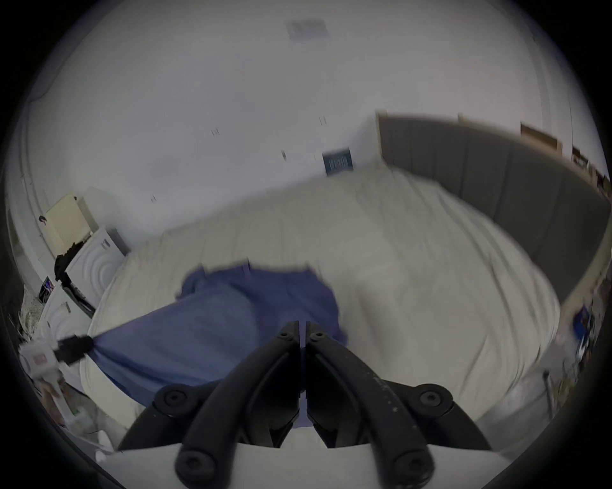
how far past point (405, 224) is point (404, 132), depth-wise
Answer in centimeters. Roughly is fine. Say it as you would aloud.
seventeen centimetres

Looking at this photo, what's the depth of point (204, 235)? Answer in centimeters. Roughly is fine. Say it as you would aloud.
seventy-seven centimetres

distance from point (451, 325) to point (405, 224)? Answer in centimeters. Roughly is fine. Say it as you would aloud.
thirty-one centimetres

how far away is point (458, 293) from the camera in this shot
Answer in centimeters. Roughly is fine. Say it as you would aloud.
twenty-eight centimetres

